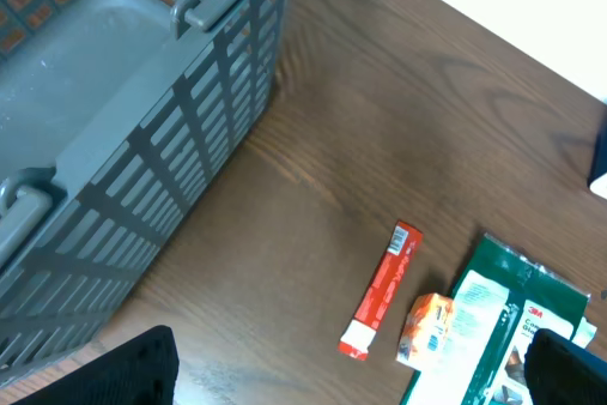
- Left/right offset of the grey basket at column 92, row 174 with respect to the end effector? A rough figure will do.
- It's 13 centimetres to the left.
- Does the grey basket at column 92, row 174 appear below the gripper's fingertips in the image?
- No.
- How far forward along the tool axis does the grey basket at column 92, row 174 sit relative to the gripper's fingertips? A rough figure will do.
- Roughly 10 centimetres.
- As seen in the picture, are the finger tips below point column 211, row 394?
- No.
